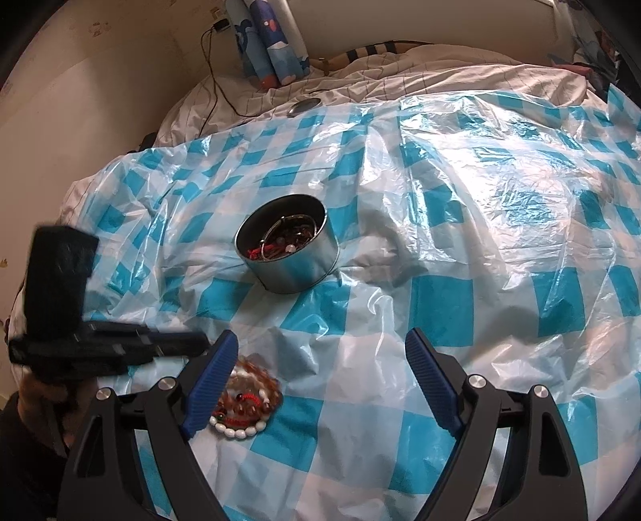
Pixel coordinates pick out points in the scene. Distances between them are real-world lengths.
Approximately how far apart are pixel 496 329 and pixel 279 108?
749 mm

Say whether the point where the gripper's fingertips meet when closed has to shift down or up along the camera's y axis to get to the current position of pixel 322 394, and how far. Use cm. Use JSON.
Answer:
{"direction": "down", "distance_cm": 5.1}

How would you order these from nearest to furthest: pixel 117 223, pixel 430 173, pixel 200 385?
pixel 200 385 < pixel 430 173 < pixel 117 223

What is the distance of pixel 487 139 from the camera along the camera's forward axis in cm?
27.9

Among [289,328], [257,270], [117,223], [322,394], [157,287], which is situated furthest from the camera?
[117,223]

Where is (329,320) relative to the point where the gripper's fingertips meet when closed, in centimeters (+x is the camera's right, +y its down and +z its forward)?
(0.5, 0.6, 7.0)

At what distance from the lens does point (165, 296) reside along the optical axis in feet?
0.984

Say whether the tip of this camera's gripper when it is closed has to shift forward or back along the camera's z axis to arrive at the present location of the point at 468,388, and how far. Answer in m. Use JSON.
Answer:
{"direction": "back", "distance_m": 0.064}

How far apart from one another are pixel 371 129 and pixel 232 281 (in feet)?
1.082

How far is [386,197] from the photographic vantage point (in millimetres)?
250

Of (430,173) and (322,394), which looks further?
(430,173)

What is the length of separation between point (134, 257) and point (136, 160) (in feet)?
0.808

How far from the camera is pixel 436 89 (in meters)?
0.419

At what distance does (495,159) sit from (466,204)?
0.410 feet

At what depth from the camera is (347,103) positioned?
0.522m

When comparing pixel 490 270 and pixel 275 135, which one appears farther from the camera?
pixel 275 135

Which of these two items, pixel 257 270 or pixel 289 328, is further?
pixel 257 270

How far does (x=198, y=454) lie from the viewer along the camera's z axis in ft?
0.485

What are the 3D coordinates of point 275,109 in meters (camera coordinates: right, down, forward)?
(-0.137, -0.474, 0.614)

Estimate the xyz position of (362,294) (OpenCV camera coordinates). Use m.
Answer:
(0.034, 0.022, 0.202)

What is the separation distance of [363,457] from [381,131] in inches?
16.53

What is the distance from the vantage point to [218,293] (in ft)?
0.832

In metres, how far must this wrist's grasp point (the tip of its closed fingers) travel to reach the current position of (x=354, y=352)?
0.049

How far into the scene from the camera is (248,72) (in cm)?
68.0

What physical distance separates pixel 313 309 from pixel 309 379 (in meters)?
0.062

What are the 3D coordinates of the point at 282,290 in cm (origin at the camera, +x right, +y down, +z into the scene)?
(-3.8, 2.1, 23.7)

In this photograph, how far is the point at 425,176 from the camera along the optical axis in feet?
0.826
